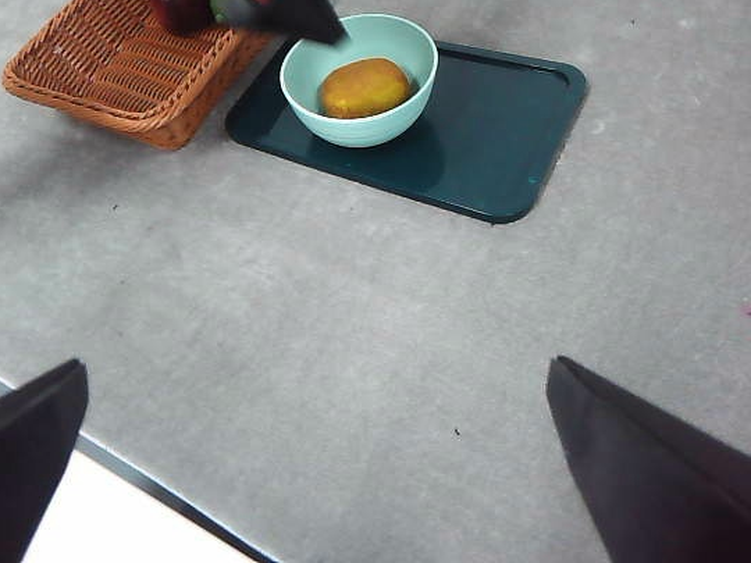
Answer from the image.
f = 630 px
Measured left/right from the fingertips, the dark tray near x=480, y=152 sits 12.3 cm right.
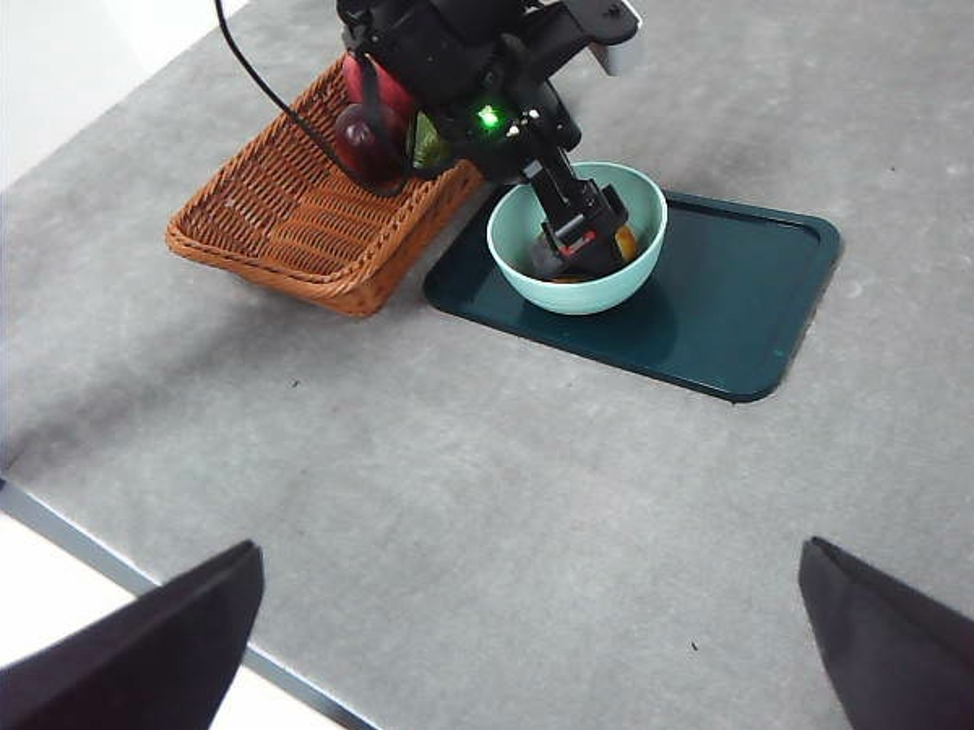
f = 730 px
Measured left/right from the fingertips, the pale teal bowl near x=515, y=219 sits 1.1 cm left.
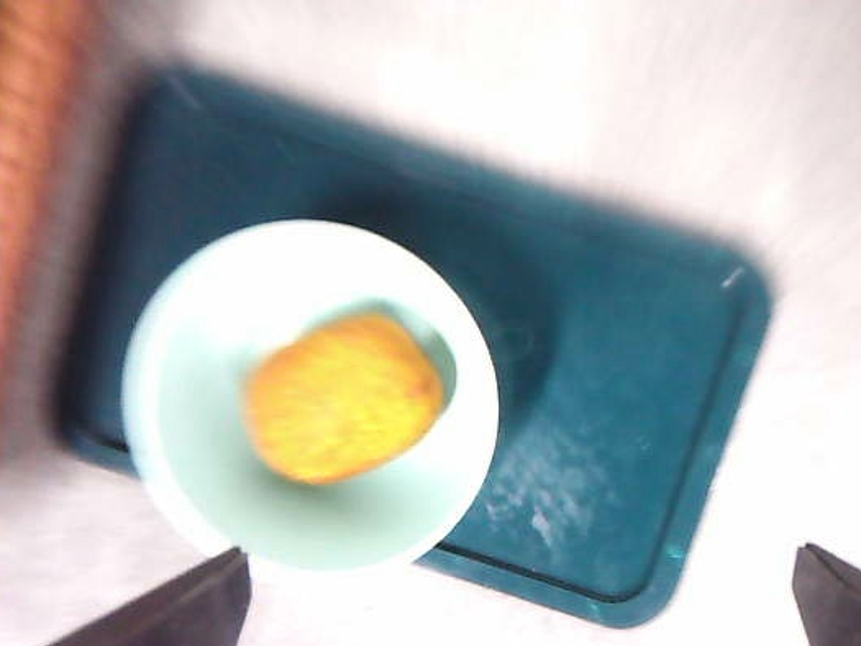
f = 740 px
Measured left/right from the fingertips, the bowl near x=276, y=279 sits 8.6 cm left.
